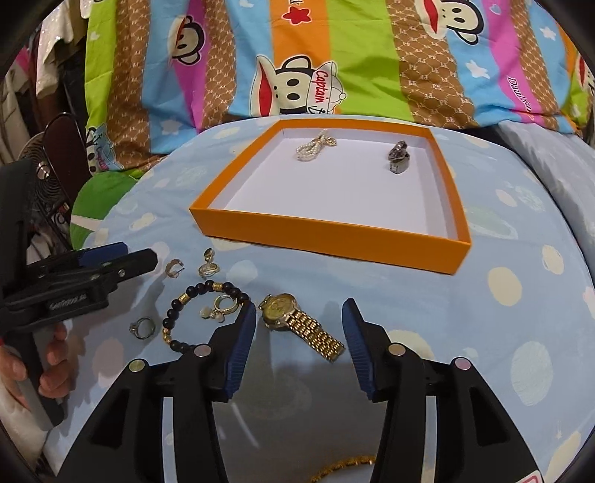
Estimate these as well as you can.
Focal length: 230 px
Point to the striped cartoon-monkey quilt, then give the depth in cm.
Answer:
(297, 67), 39.1 cm
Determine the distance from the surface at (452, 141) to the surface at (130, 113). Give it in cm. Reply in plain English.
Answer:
Around 75.7 cm, point to point.
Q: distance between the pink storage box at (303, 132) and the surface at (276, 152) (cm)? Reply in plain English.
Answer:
No pink storage box in view, so I can't say.
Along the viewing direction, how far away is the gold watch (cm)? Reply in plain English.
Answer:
Close to 12.3 cm.
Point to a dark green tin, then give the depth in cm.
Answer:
I can't see the dark green tin here.
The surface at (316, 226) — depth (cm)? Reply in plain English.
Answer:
Approximately 14.2 cm.
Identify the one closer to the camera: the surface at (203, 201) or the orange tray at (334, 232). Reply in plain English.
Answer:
Going with the orange tray at (334, 232).
